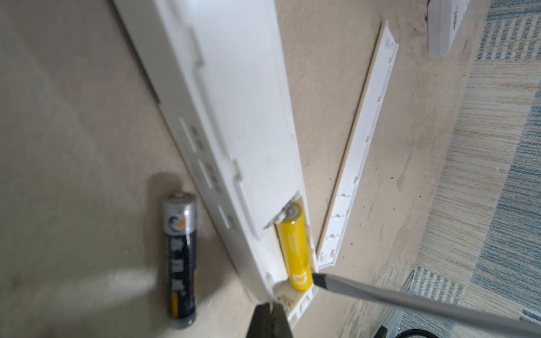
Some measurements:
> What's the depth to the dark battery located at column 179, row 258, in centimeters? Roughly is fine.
7 centimeters.
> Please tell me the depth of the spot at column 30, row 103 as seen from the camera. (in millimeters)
49 millimeters.
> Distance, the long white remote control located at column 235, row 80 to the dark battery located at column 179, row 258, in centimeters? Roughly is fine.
5 centimeters.
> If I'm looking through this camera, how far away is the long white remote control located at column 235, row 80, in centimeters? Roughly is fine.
6 centimeters.
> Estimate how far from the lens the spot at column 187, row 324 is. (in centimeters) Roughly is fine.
8 centimeters.
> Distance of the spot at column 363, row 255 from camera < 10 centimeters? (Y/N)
N.
